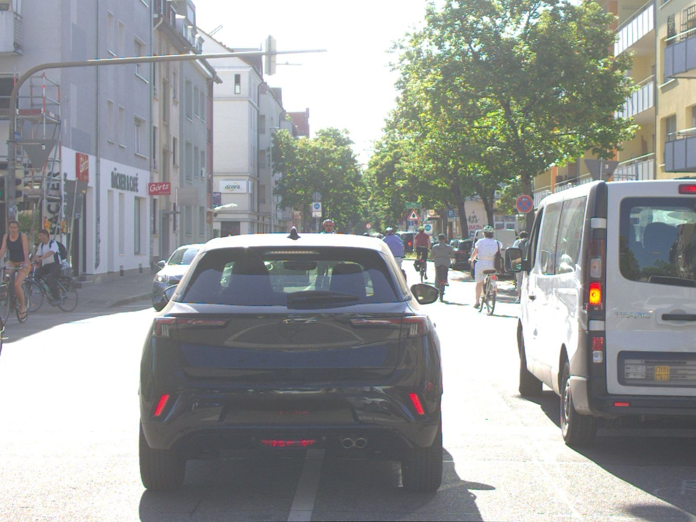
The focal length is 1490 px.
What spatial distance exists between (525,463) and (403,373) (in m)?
2.25

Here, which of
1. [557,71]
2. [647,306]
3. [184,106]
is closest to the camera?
[647,306]

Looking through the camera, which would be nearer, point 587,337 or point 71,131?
point 587,337

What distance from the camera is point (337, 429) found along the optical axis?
8.11 m

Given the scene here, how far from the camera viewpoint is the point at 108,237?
45.0m

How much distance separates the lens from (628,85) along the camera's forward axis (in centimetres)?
4997

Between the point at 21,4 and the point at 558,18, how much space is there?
1689cm

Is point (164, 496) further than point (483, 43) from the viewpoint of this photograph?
No

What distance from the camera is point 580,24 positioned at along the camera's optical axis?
162 ft

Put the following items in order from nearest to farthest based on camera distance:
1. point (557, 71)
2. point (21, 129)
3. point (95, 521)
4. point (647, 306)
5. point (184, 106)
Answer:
1. point (95, 521)
2. point (647, 306)
3. point (21, 129)
4. point (557, 71)
5. point (184, 106)

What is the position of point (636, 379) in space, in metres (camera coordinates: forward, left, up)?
(9.83, -1.91, -0.78)

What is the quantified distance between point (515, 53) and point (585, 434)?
36620 millimetres

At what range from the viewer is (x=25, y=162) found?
3333 centimetres

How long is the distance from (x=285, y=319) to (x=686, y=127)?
1774 inches

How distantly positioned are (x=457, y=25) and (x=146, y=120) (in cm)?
1170

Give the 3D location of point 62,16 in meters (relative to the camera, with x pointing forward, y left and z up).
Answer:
(40.27, 7.68, 6.55)

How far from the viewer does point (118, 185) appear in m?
46.7

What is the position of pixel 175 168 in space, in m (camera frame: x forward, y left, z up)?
(60.22, 6.94, 3.69)

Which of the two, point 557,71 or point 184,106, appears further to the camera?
point 184,106

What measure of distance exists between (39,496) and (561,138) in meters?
43.1

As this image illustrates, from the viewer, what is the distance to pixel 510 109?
161 feet

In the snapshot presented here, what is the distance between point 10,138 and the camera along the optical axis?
39046mm

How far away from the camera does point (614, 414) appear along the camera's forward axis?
10.0m
